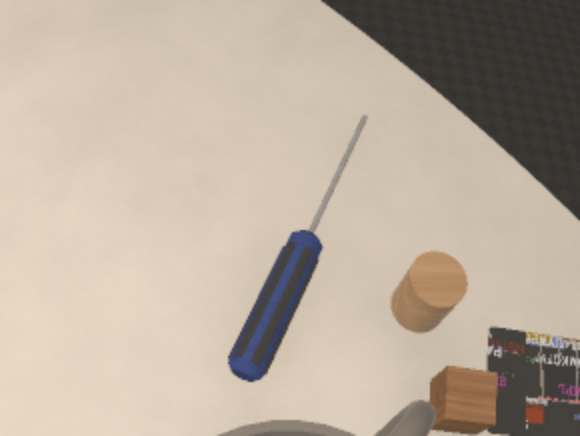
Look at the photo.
In three-dimensional space, how far apart are the cylinder @ (429, 291) and the cube @ (463, 401) (inches)? Digits only.
Answer:
2.0
Is pixel (75, 29) or pixel (157, 295) the nearer one?
Answer:
pixel (157, 295)
Estimate the camera's range to the cylinder @ (429, 291). Measure in inches. Digits only.
Answer:
11.2
Find the distance between pixel (149, 337) and pixel (157, 295). Measure in inches. Digits only.
Answer:
0.8
What is the distance between the camera and the cube @ (463, 401) (inches)? Digits only.
Answer:
10.7
Estimate the camera's range to pixel (149, 337). Measure in inches. Digits only.
Answer:
11.6
What is the depth value of pixel (383, 141) (inches)? Digits only.
Answer:
14.4
